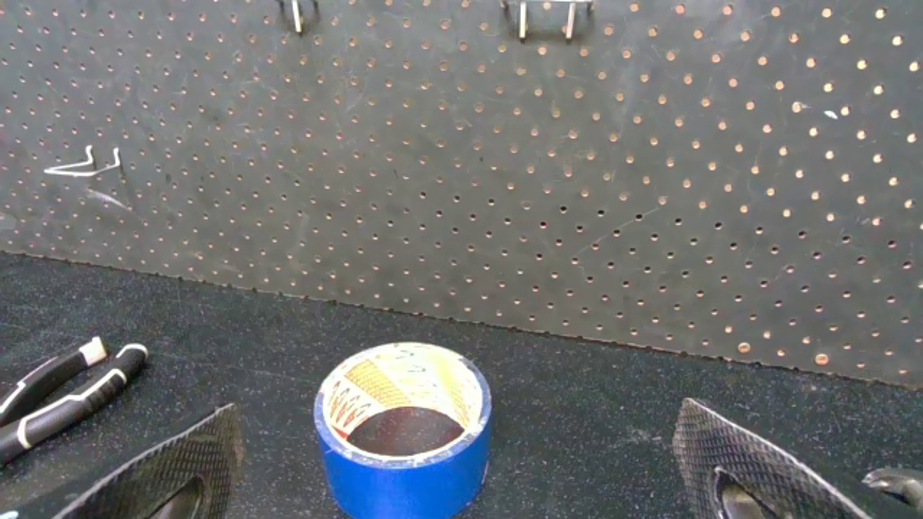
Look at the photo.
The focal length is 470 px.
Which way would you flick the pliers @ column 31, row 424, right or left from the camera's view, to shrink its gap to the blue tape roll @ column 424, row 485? right
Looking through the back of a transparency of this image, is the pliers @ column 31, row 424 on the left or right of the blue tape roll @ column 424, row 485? right
